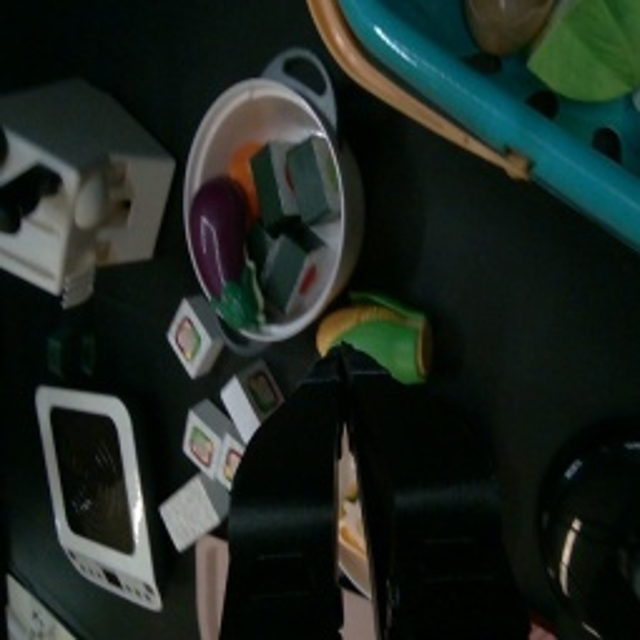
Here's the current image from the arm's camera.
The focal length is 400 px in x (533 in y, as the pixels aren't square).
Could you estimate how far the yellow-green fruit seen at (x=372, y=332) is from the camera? 22.8 centimetres
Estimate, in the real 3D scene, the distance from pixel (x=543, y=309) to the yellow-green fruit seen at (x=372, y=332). 9.3 centimetres
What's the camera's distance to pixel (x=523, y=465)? 23.0 centimetres
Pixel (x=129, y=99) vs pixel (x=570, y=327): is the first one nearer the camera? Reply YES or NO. NO
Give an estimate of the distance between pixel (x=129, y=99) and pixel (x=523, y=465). 35.7 centimetres
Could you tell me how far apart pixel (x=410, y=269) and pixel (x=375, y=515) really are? 15.3 centimetres
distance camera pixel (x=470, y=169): 21.7 centimetres
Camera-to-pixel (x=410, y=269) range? 24.2 centimetres
